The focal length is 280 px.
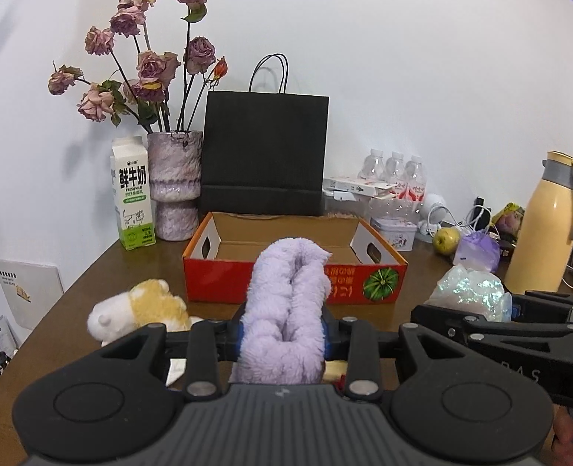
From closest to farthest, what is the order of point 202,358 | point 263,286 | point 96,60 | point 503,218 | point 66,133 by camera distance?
point 202,358 → point 263,286 → point 96,60 → point 66,133 → point 503,218

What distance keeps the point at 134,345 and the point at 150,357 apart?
0.57 inches

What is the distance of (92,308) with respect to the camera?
325 mm

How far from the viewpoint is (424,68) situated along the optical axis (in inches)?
23.42

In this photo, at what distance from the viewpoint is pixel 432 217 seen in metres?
0.68

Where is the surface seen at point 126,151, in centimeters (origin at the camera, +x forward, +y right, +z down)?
(47.1, -31.9, -16.5)

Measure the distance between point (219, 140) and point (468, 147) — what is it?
71.2 centimetres

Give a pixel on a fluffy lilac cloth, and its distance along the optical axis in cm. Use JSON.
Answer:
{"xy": [285, 308], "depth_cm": 11.6}

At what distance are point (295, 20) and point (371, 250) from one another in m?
0.57

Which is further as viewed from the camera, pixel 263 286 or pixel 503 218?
pixel 503 218

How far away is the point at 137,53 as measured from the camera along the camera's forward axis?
0.52 metres

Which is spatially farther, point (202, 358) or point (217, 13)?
point (217, 13)

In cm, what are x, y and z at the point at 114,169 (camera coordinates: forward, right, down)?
(45.8, -33.6, -12.6)

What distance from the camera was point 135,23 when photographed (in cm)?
30.6

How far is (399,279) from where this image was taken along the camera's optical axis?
1.284 ft

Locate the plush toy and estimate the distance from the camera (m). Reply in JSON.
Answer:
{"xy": [136, 312], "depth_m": 0.274}

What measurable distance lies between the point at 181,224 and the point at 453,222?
72.4cm

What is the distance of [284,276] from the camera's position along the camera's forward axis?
134 millimetres

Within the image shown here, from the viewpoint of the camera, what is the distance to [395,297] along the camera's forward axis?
1.326ft

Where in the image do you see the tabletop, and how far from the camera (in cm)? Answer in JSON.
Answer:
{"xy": [80, 312], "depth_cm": 31.0}
